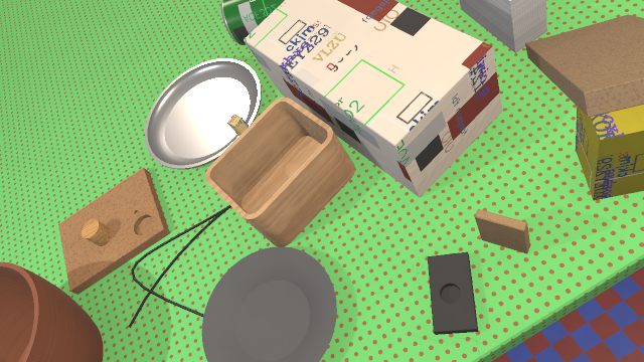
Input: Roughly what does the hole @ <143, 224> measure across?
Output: 3 cm
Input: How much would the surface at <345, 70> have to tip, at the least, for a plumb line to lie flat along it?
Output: 90°
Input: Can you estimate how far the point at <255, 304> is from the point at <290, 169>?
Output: 15 cm
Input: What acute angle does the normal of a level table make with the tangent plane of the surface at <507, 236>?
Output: 0°
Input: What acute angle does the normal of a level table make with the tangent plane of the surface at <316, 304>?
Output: 64°
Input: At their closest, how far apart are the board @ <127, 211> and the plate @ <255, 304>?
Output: 11 cm
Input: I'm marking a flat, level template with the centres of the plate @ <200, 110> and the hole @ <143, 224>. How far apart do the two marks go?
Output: 16 cm
